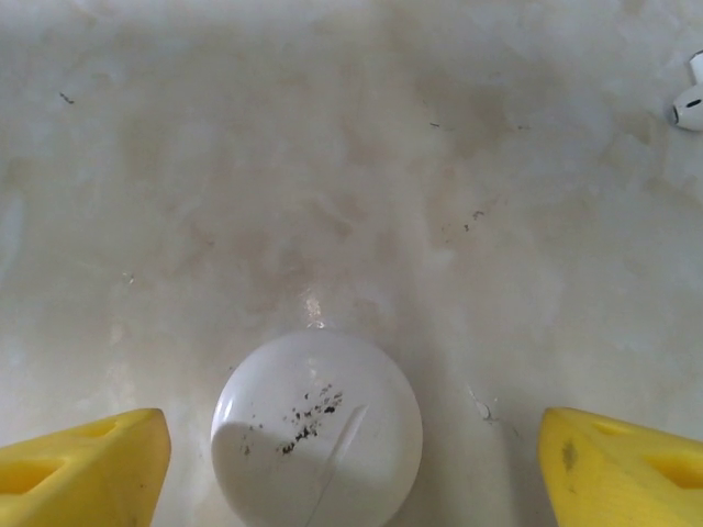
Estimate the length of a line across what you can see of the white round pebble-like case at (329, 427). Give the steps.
True span ≈ 4.9 cm
Edges: (211, 427), (422, 427)
Span in the image = 422 - 211 = 211 px
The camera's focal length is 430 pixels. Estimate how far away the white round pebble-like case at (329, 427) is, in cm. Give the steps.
Depth = focal length × true span / span in the image = 430 × 4.9 / 211 = 10.0 cm
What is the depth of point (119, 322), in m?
0.12
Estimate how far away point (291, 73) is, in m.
0.15
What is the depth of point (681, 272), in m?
0.13
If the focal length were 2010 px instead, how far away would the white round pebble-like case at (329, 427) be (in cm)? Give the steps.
Depth = focal length × true span / span in the image = 2010 × 4.9 / 211 = 46.7 cm
